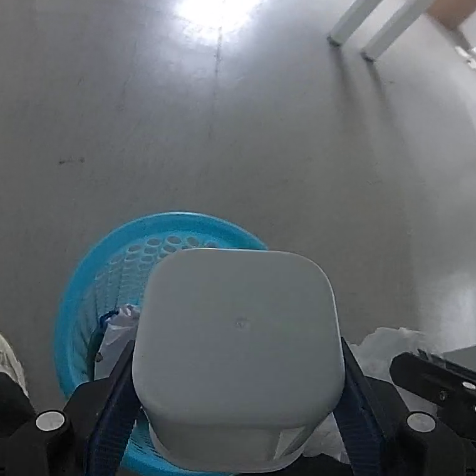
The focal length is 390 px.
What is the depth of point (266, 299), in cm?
9.9
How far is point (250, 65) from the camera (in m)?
0.901
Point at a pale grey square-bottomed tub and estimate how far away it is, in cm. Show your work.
Position in the image: (236, 341)
Edges: (132, 363), (344, 363)
Apparent size = 344 − 132 = 212 px
True size ≈ 5.1 cm
Depth = focal length × true size ÷ apparent size = 390 × 5.1 ÷ 212 = 9.4 cm
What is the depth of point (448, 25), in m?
1.936
